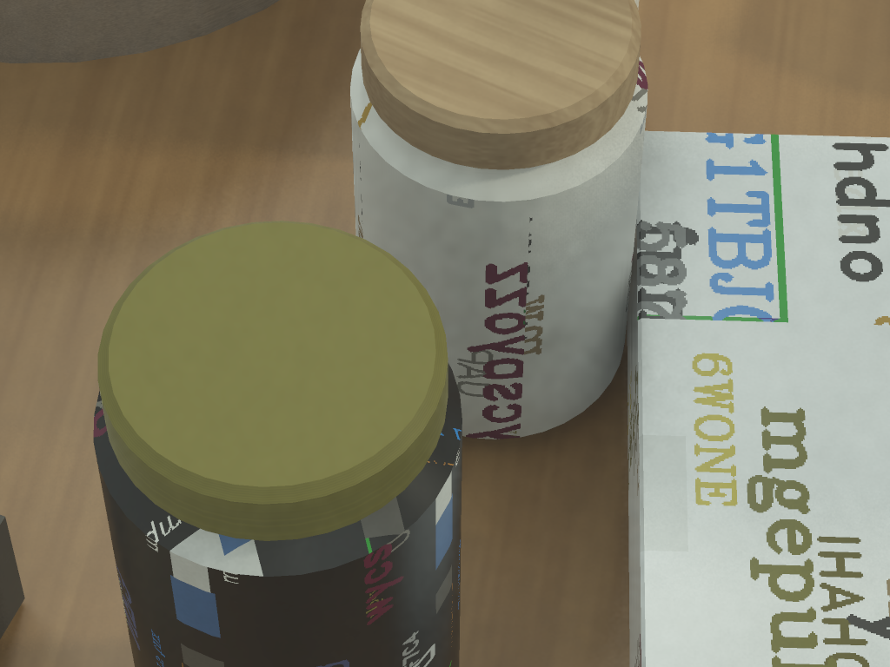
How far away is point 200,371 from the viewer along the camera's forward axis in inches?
17.38

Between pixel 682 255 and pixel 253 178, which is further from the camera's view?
pixel 253 178

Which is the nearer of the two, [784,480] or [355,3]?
[784,480]

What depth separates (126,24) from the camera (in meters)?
0.677

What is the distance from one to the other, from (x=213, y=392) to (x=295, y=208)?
0.221m

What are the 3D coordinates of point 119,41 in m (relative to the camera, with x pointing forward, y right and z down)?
(0.681, -0.083, -0.074)

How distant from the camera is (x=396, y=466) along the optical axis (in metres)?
0.436

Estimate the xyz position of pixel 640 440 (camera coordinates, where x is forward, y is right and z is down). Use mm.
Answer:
(568, 41, 23)

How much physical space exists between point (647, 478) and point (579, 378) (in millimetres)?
45

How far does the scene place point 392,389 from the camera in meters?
0.439

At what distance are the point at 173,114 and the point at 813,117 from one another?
0.161 metres

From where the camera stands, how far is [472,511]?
0.604 metres

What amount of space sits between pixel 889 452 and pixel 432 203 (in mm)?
111

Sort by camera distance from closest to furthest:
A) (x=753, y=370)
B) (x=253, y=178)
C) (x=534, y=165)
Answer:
(x=534, y=165) → (x=753, y=370) → (x=253, y=178)

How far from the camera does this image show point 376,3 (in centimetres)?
54.5

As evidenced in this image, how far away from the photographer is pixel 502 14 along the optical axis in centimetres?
54.3

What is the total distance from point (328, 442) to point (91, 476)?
18.7 centimetres

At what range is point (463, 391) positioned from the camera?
1.951ft

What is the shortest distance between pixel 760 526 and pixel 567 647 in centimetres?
5.5

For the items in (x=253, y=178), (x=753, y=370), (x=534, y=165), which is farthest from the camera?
(x=253, y=178)

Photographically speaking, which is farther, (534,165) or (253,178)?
(253,178)

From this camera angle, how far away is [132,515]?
0.448m

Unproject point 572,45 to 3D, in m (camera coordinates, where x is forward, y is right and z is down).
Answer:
(0.538, 0.026, -0.058)
